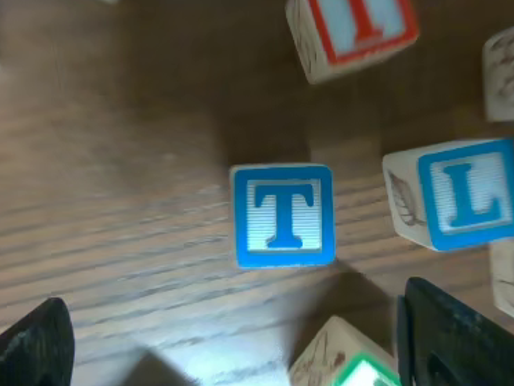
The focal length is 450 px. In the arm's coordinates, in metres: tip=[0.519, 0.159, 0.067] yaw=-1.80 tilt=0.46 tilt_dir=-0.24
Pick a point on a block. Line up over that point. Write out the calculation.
Block: at (348, 6)
Spot straight below the gripper: (223, 266)
Offset right in the picture ≈ 0.037 m
Offset up in the picture ≈ 0.084 m
Picture right, in the arm's axes = (cos(yaw), sin(yaw)) = (cos(-1.80), sin(-1.80)) = (-0.227, -0.974)
Picture up, in the arm's axes = (-sin(yaw), cos(yaw)) = (0.974, -0.227)
Move = offset right · picture right + offset up · picture up = 0.037 · (-0.227, -0.974) + 0.084 · (0.974, -0.227) = (0.073, -0.055) m
Goal = tip + move = (0.519, 0.159) + (0.073, -0.055) = (0.592, 0.104) m
Length of the move = √(0.073² + (-0.055)²) = 0.091 m
Lined up before moving (within 0.02 m)? 0.091 ≥ 0.02, so no
